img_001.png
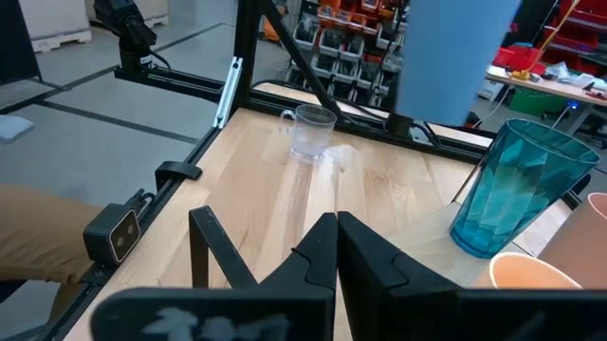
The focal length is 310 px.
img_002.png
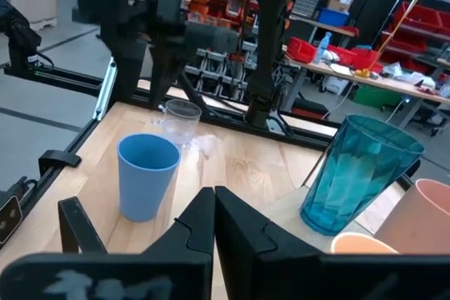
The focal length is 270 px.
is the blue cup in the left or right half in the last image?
Left.

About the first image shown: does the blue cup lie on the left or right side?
Right.

